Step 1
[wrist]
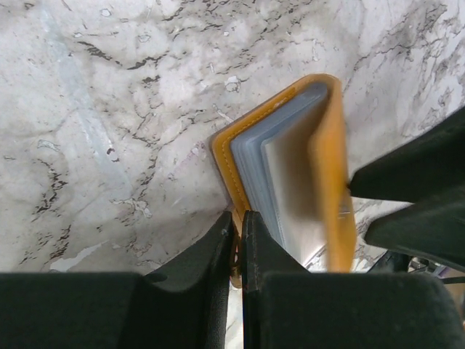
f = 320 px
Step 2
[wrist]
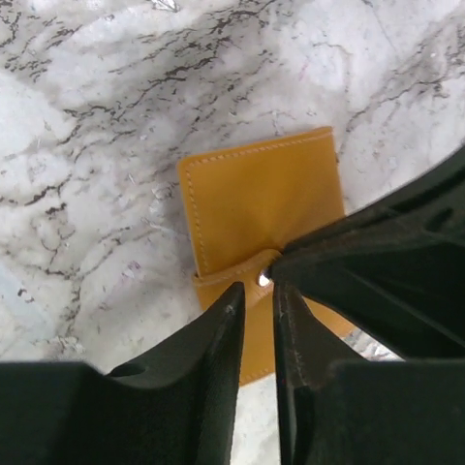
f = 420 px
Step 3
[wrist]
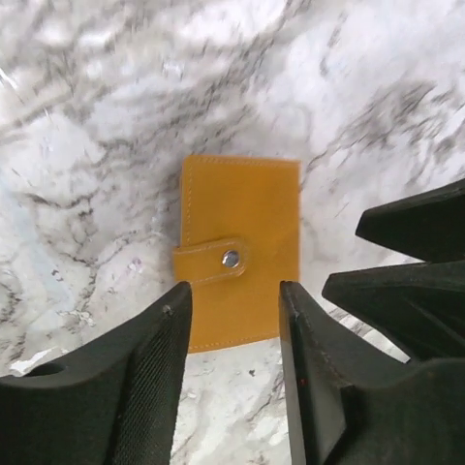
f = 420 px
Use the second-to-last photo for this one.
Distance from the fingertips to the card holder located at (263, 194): 4.3 centimetres.
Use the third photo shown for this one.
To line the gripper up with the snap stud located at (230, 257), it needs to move 0.5 centimetres left.
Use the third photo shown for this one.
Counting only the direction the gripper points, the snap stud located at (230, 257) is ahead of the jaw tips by 5.3 centimetres.
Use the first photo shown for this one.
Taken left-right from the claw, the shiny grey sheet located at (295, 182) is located 2.7 centimetres right.
